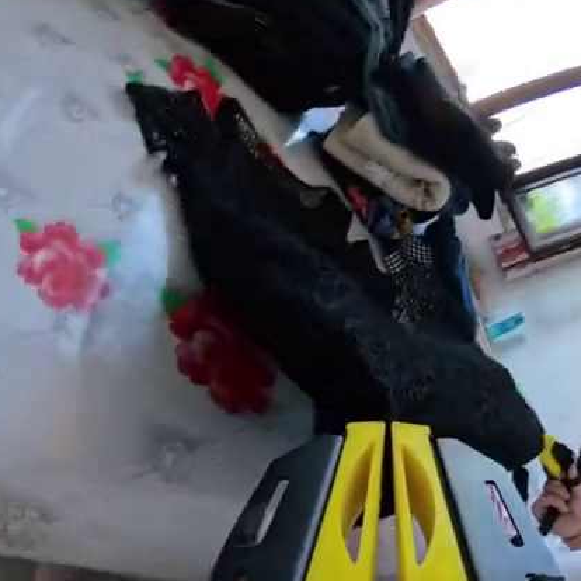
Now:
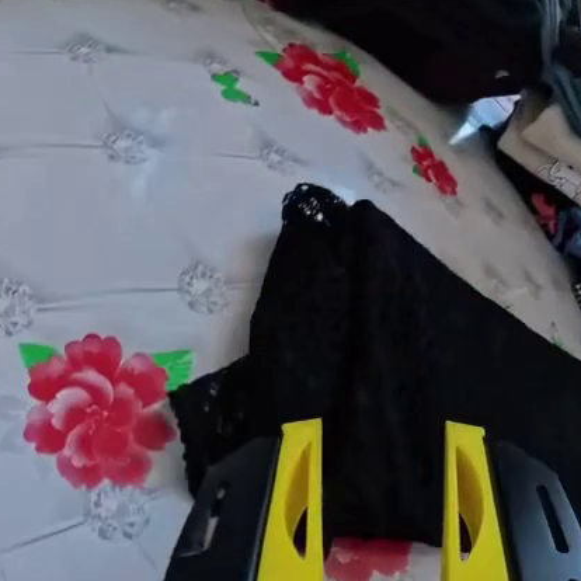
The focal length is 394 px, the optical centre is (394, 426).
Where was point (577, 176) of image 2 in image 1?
[385, 170]
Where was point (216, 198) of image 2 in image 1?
[133, 157]
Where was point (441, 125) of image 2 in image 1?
[280, 129]
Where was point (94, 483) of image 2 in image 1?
[62, 306]
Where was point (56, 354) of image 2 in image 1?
[38, 228]
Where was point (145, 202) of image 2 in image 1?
[91, 150]
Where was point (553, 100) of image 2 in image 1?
[368, 111]
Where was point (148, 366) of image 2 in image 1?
[93, 247]
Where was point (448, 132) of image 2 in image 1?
[285, 135]
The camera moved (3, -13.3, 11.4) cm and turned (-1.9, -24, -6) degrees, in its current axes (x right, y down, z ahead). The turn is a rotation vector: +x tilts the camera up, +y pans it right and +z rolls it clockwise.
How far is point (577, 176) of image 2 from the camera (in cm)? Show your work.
In image 1: (385, 170)
Lens distortion: too large to triangulate
Estimated depth ≈ 50.8 cm
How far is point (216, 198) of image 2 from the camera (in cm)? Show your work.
In image 1: (133, 157)
Lens distortion: too large to triangulate
Estimated depth ≈ 22.9 cm
